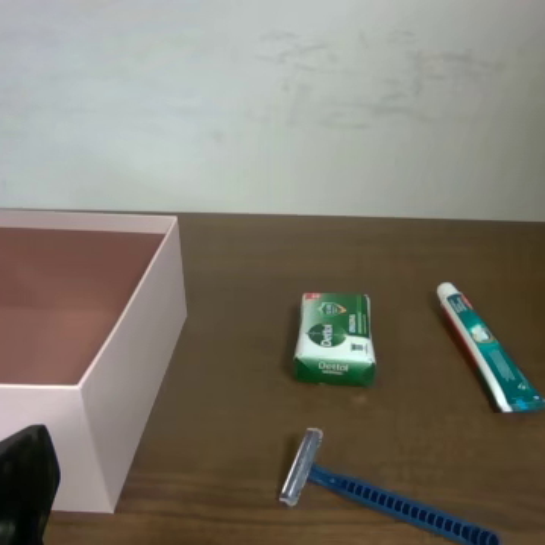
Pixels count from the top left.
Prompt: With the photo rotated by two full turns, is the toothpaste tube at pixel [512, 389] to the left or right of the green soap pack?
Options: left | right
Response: right

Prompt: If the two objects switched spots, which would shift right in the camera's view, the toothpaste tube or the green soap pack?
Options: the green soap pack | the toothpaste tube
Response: the green soap pack

